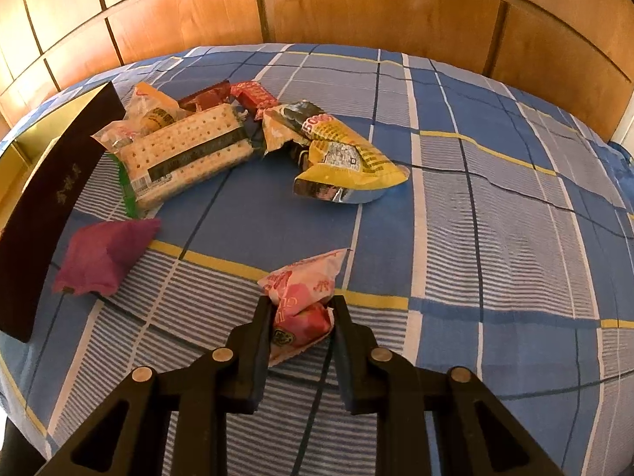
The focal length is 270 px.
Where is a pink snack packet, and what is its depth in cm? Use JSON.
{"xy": [300, 288], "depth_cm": 10.4}
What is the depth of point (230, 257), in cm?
14.6
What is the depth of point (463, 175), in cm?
17.6
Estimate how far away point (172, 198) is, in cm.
17.3
